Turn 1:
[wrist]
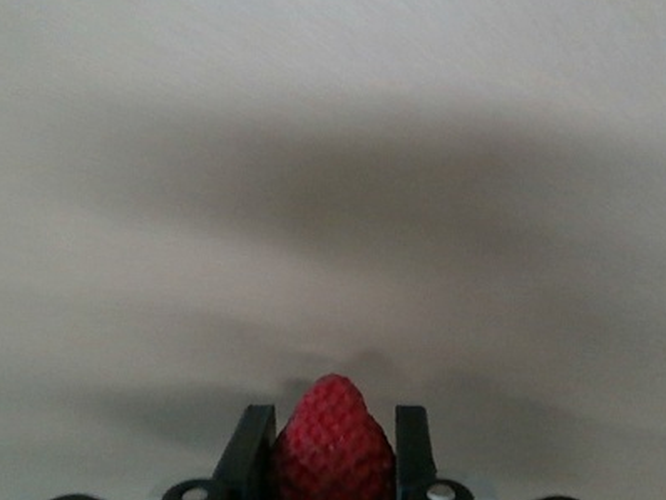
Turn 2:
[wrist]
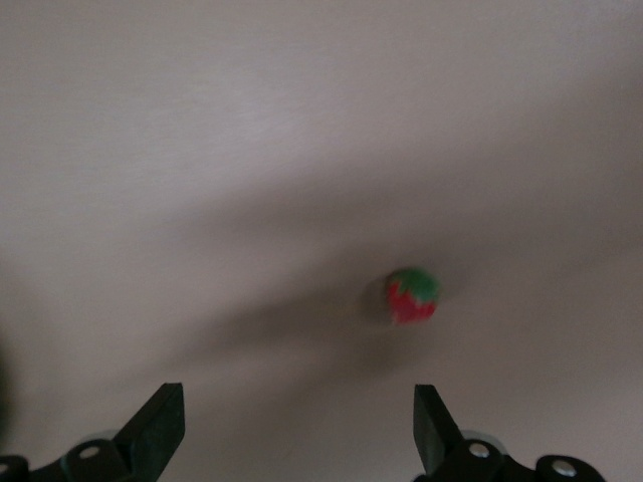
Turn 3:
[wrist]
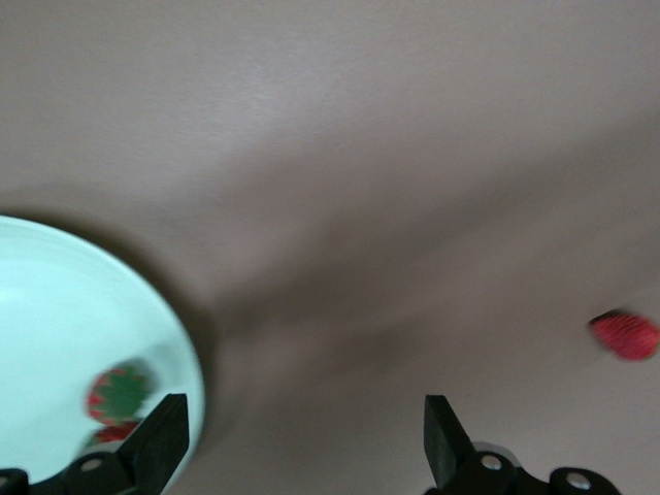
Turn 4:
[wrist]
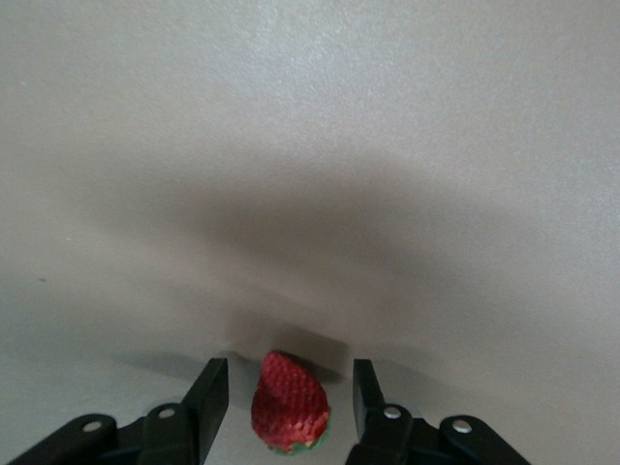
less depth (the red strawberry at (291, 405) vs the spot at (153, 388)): The red strawberry at (291, 405).
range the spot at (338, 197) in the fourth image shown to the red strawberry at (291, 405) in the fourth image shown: 8.0 centimeters.
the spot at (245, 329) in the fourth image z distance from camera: 15.6 centimeters.
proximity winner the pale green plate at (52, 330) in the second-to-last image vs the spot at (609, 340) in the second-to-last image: The pale green plate at (52, 330) in the second-to-last image.
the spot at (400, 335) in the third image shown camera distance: 25.8 centimeters.
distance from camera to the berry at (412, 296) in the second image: 23.0 centimeters.
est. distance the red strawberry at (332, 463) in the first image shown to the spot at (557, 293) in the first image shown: 7.4 centimeters.
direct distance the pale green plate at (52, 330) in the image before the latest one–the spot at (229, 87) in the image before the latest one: 17.0 centimeters.
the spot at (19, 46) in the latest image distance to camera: 12.7 centimeters.
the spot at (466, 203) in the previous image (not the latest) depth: 24.2 centimeters.
